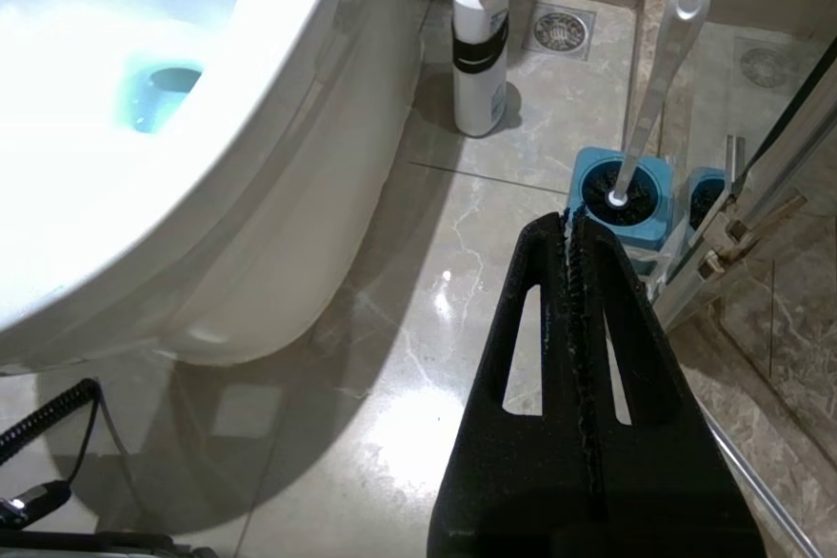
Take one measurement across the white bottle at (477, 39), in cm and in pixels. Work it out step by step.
Physical size ≈ 6.7 cm
Endpoints: (451, 39), (508, 39)
Apparent size = 508 - 451 = 57 px
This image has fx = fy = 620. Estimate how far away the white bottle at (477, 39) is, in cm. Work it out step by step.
Distance from the camera = focal length × physical size / apparent size = 620 × 6.7 / 57 = 72.9 cm
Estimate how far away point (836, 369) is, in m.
0.719
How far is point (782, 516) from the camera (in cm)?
62.5
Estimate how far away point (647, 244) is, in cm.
60.6
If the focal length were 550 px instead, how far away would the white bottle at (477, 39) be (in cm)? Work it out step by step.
Distance from the camera = focal length × physical size / apparent size = 550 × 6.7 / 57 = 64.6 cm
